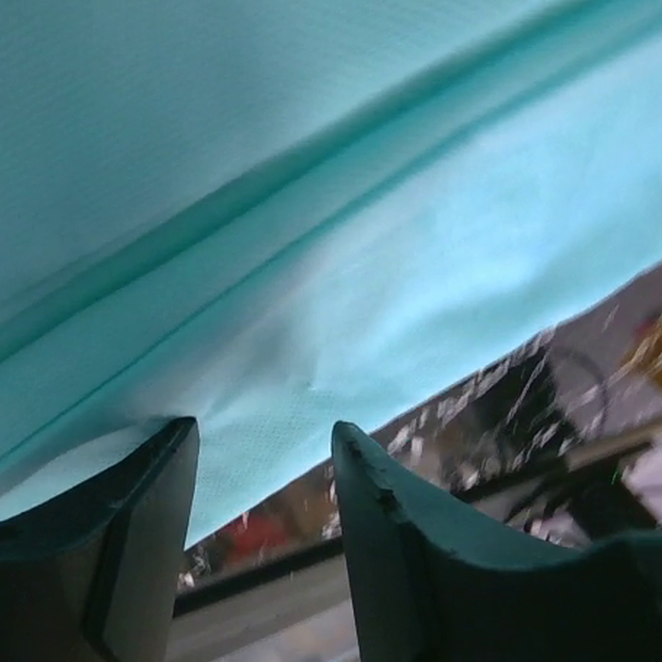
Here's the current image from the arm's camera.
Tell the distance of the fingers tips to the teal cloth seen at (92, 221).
73 millimeters
